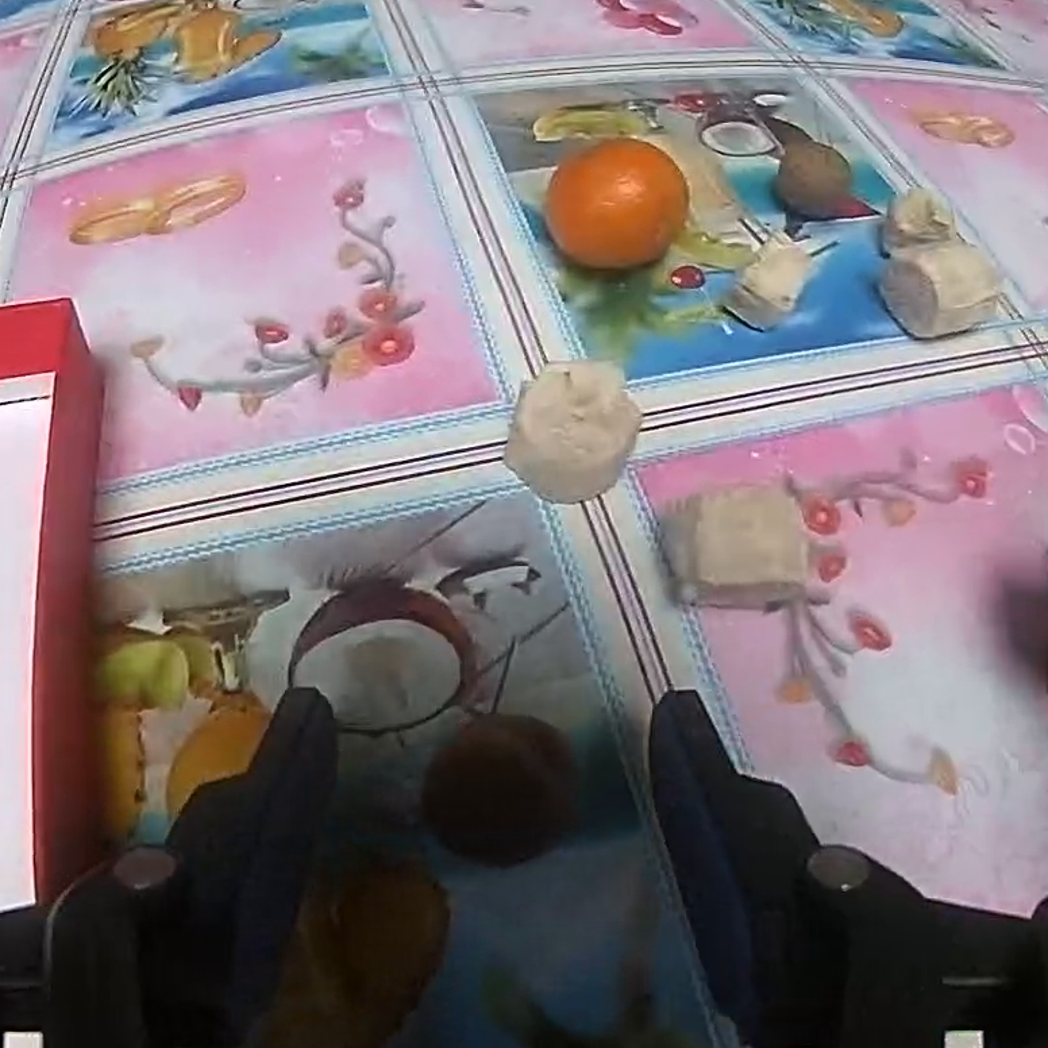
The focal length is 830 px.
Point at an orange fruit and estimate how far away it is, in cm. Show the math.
Pixel: (617, 199)
Edge pixels: (544, 203), (688, 203)
Apparent size = 688 - 544 = 144 px
Physical size ≈ 3.5 cm
Distance from the camera = focal length · physical size / apparent size = 830 · 3.5 / 144 = 20.2 cm
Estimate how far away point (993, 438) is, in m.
0.182
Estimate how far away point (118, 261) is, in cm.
20.8
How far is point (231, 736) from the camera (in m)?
0.140
